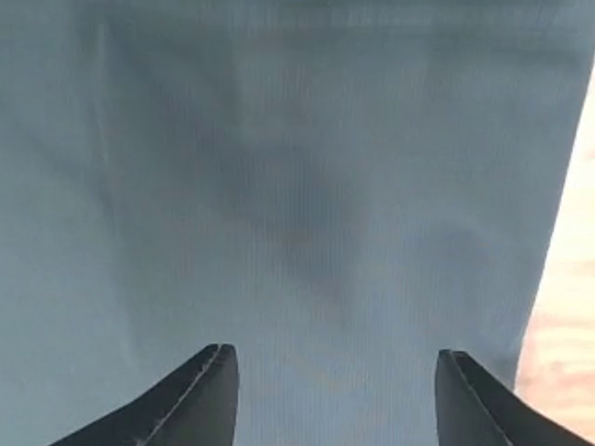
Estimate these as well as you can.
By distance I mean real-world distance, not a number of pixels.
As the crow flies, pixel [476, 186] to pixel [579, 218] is 32 millimetres.
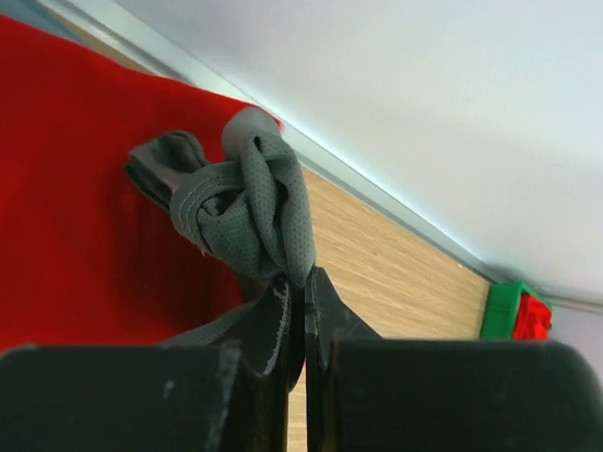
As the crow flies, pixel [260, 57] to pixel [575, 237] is 474 millimetres.
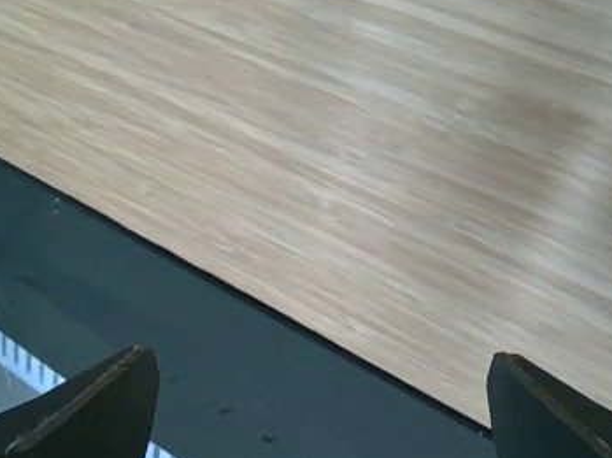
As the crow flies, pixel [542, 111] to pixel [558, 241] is 41 millimetres.
